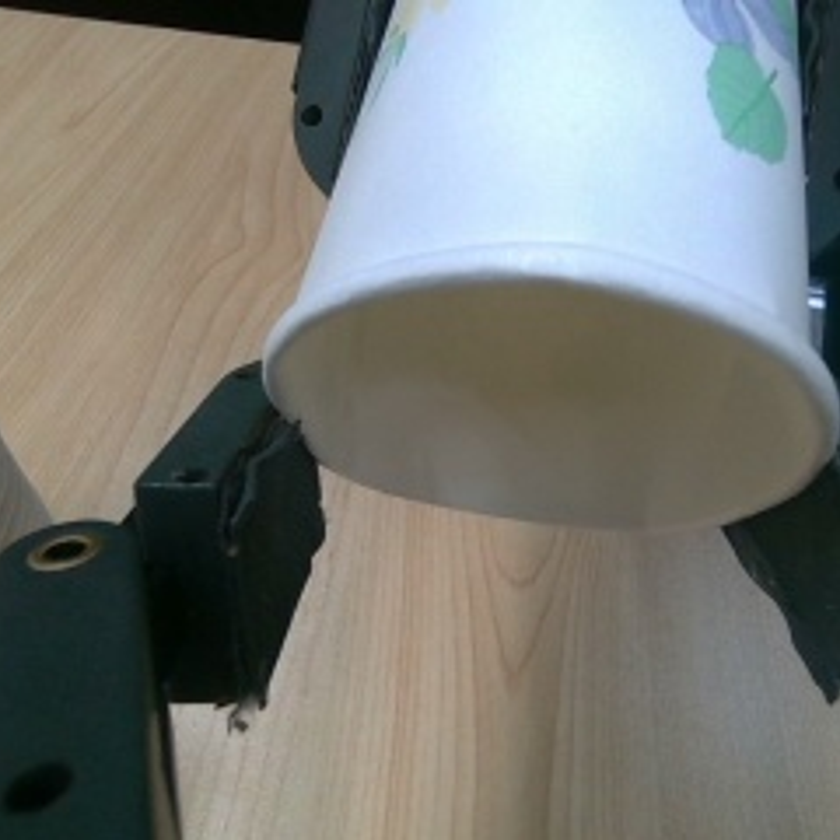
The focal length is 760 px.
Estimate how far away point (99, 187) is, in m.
0.340
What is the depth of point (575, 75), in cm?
7.2
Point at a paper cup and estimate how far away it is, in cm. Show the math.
Location: (631, 159)
Edge pixels: (309, 264), (806, 264)
Apparent span = 806 - 309 = 497 px
True span: about 4.9 cm
Depth = focal length * true span / apparent span = 760 * 4.9 / 497 = 7.5 cm
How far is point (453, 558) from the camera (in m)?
0.236
